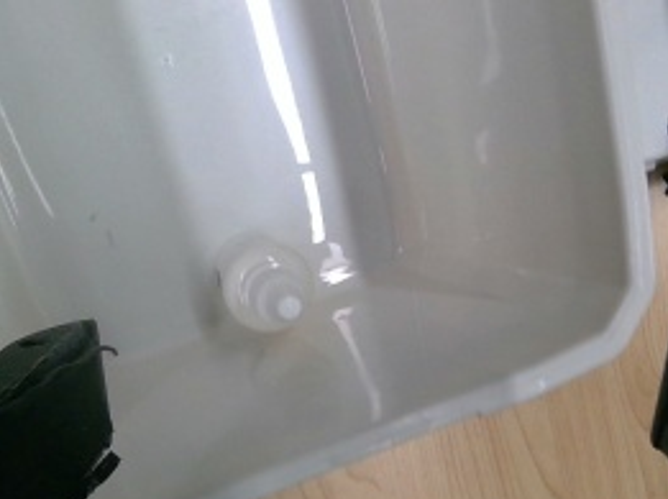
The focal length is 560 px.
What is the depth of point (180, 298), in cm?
22.8
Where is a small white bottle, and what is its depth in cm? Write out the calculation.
Location: (264, 280)
Edge pixels: (264, 239), (264, 331)
Size in pixels = 331 - 239 = 92 px
Physical size ~ 3.9 cm
Depth = focal length * physical size / size in pixels = 560 * 3.9 / 92 = 23.7 cm
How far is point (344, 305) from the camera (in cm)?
23.5
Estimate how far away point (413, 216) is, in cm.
24.0
